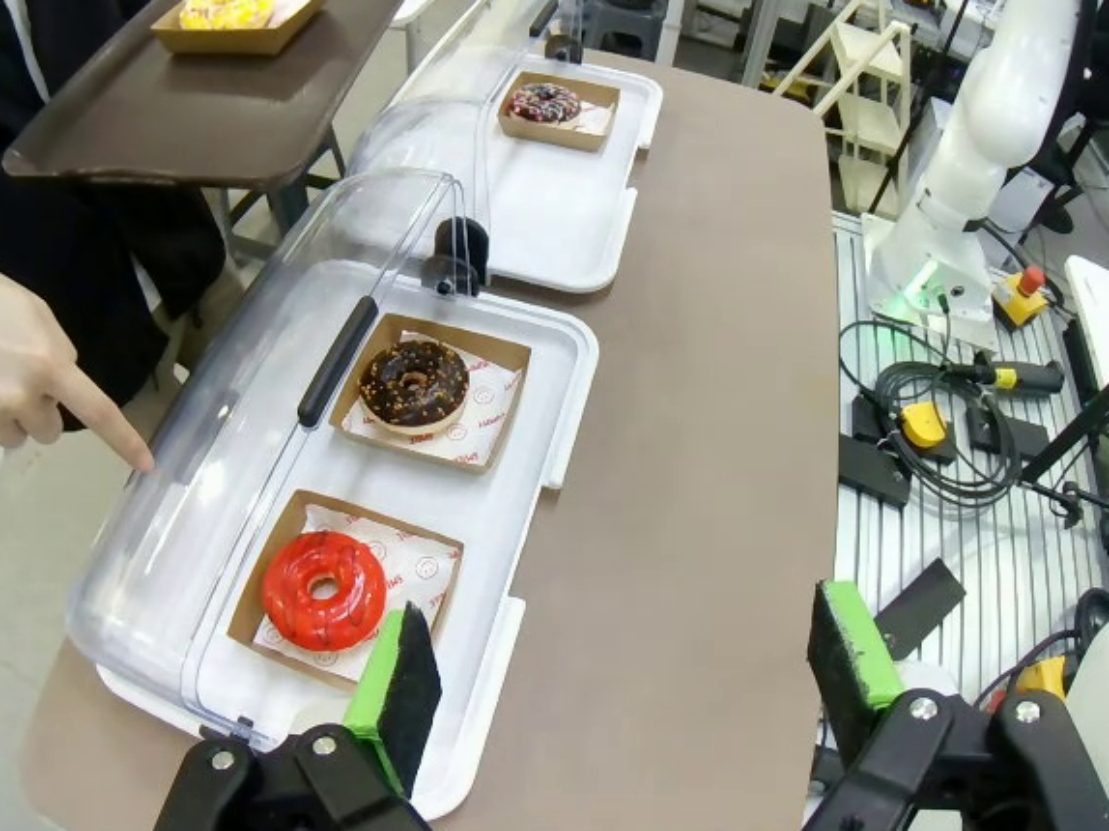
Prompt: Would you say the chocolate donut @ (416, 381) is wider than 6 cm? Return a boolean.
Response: True

